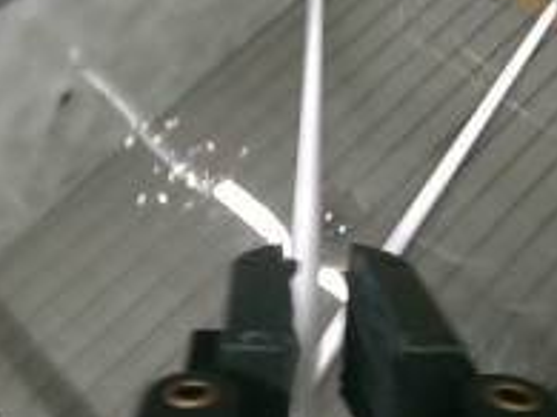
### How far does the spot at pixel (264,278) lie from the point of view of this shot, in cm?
I'd estimate 9.1 cm.

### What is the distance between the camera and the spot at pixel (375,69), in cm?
Roughly 22.2 cm.

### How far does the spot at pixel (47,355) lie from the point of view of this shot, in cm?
Around 18.5 cm.

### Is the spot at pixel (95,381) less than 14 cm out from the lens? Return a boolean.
false

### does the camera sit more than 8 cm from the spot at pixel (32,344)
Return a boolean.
true

